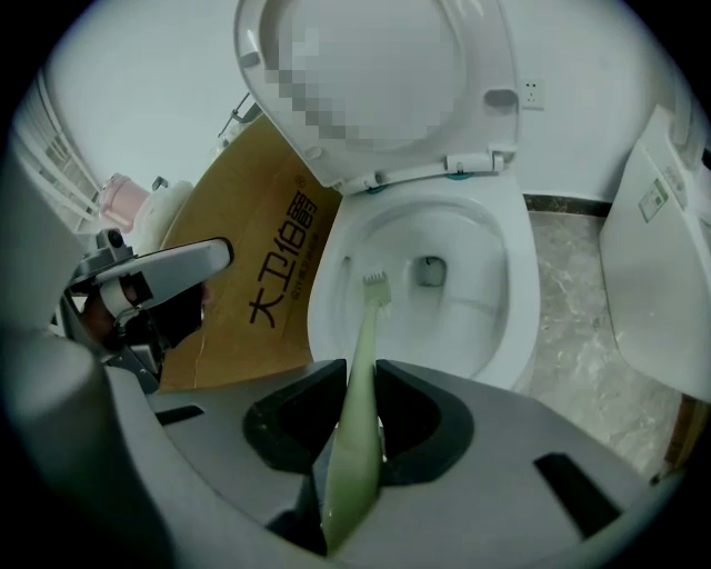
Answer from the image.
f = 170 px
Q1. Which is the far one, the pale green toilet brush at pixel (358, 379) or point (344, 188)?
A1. point (344, 188)

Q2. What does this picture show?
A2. A gripper holds a pale green brush over the bowl of an open white toilet in a bathroom.

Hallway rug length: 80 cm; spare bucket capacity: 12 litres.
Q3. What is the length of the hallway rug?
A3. 80 cm

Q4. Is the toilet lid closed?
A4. No, the toilet lid is raised.

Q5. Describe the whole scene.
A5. A gripper is holding a pale green brush in the bowl of a white toilet with its lid up. A brown cardboard sheet or box with Chinese characters leans to the left of the toilet, and a white object stands on the grey floor to the right. The walls are white, with a power outlet behind the toilet.

